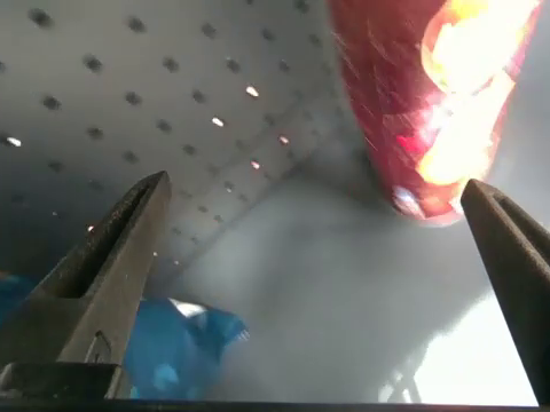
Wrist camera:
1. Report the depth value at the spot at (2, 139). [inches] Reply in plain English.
The depth is 6.2 inches.
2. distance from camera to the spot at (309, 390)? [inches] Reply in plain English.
Somewhere near 9.2 inches.
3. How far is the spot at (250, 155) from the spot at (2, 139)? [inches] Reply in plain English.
About 5.4 inches, straight-line.
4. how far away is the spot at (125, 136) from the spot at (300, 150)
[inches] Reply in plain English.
Roughly 5.2 inches.
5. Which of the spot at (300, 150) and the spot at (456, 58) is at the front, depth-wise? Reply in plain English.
The spot at (456, 58), I think.
